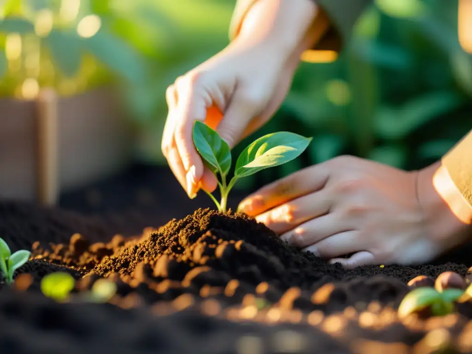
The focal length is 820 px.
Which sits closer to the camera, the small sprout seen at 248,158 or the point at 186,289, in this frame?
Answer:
The point at 186,289
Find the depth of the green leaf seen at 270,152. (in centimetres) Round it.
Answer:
58 cm
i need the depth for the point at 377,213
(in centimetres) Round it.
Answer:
63 cm
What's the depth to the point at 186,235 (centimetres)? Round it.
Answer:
56 cm
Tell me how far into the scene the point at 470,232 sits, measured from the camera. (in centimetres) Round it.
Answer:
64 cm
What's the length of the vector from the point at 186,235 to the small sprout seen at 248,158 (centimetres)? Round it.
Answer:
8 cm
